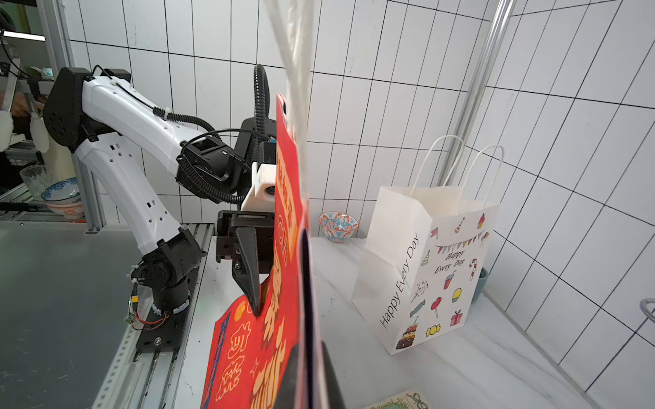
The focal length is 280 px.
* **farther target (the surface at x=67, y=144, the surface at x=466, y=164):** surface at x=466, y=164
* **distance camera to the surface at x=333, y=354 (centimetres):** 51.1
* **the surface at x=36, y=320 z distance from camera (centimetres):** 44.7
